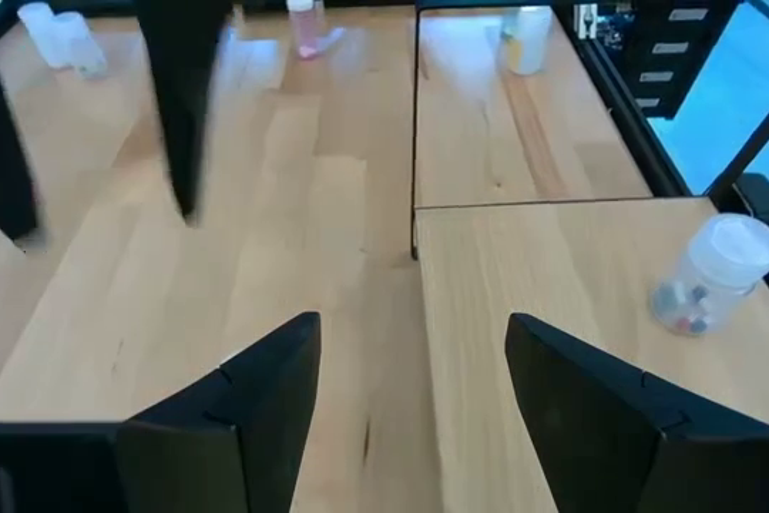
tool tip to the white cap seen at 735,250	7.2 in
